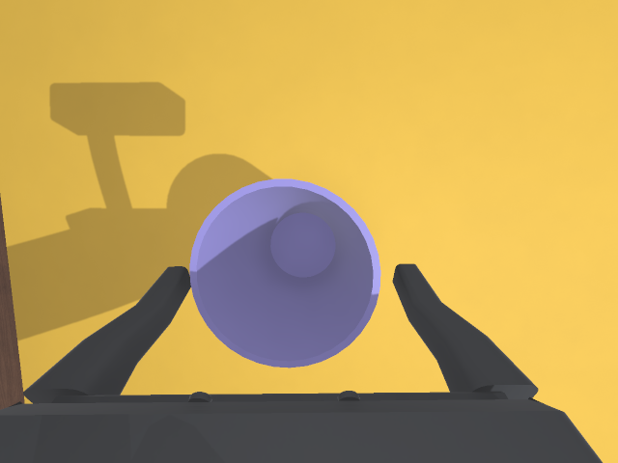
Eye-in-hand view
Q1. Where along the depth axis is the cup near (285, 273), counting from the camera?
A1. 19 cm

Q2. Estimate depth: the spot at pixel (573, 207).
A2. 18 cm

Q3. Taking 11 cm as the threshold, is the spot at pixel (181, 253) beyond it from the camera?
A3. yes

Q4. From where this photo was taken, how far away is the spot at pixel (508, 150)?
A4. 18 cm

